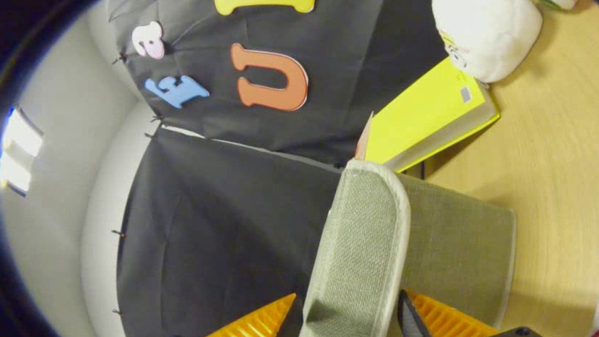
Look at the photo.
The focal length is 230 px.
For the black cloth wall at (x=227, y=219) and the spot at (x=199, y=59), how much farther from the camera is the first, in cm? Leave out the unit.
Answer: 29.7
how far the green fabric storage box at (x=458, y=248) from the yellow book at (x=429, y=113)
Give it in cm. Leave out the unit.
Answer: 25.0
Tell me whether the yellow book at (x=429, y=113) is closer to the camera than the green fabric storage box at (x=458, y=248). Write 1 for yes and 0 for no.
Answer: 0
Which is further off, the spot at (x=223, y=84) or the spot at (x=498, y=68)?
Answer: spot at (x=223, y=84)
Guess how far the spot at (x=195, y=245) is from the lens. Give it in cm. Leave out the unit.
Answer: 98.0
